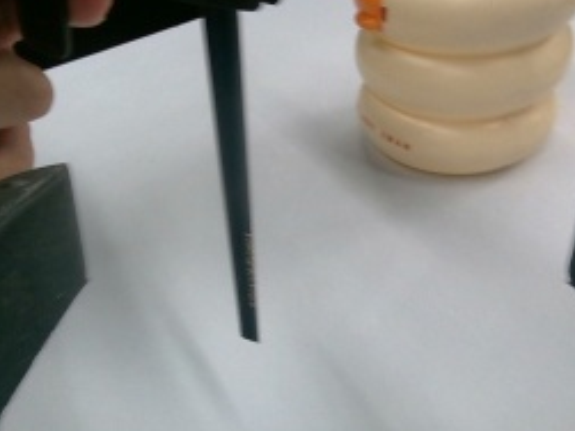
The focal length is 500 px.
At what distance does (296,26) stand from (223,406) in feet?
1.09

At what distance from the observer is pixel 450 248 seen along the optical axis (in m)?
0.22

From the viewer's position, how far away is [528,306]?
19.1cm

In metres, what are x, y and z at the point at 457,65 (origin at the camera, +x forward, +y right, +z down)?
(0.206, 0.072, -0.063)

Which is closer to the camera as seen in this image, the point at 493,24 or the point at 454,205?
the point at 493,24

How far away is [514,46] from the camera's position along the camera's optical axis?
0.20 metres

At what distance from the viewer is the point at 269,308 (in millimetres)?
208

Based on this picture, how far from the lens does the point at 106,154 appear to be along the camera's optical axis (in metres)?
0.31

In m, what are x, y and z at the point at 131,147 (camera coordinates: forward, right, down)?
(0.312, -0.097, -0.042)

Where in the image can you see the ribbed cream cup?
[466, 51]

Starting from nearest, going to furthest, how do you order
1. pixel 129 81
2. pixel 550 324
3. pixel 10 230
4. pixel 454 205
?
pixel 10 230 < pixel 550 324 < pixel 454 205 < pixel 129 81

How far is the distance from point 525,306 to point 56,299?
171 millimetres

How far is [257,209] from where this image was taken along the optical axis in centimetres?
25.3

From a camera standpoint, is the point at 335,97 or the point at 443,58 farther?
the point at 335,97

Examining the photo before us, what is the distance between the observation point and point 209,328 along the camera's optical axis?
20.4cm

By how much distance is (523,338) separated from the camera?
0.597ft

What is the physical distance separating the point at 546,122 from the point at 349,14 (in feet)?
0.78

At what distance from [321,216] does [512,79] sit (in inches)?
4.12
